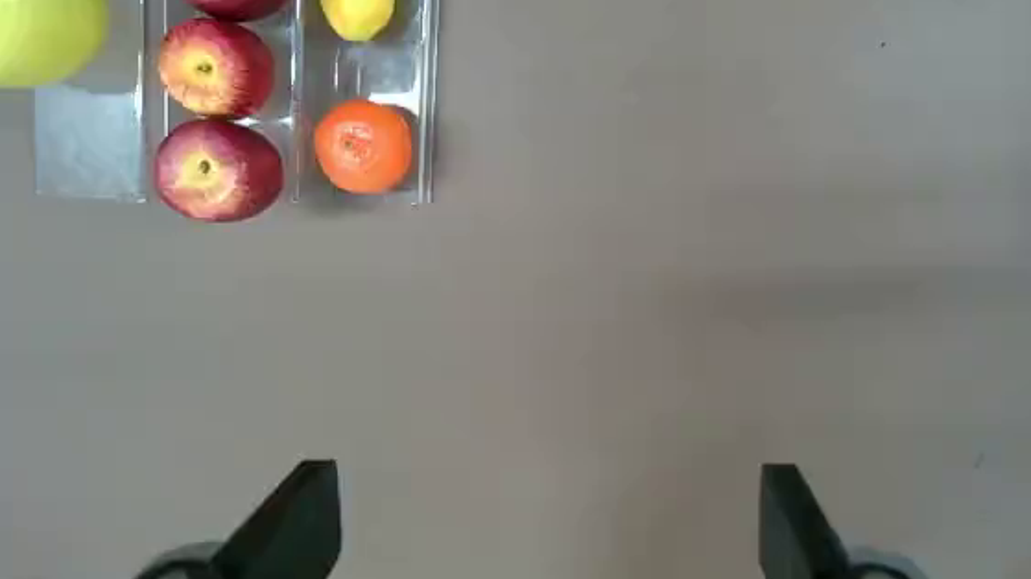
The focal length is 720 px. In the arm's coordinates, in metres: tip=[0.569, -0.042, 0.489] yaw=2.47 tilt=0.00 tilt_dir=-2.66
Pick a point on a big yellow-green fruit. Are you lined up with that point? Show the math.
Big yellow-green fruit: at (54, 10)
Where the gripper would land: (590, 231)
Offset right in the picture ≈ -0.309 m
Offset up in the picture ≈ 0.156 m
Picture right, in the arm's axes = (cos(yaw), sin(yaw)) = (cos(2.47), sin(2.47)) = (-0.783, 0.622)
Picture up, in the arm's axes = (-sin(yaw), cos(yaw)) = (-0.622, -0.783)
Move = offset right × picture right + offset up × picture up = -0.309 × (-0.783, 0.622) + 0.156 × (-0.622, -0.783) = (0.145, -0.314) m
Goal = tip + move = (0.569, -0.042) + (0.145, -0.314) = (0.714, -0.356) m
Length of the move = √(0.145² + (-0.314)²) = 0.346 m
Lined up (within 0.02 m)? 0.346 ≥ 0.02, so no
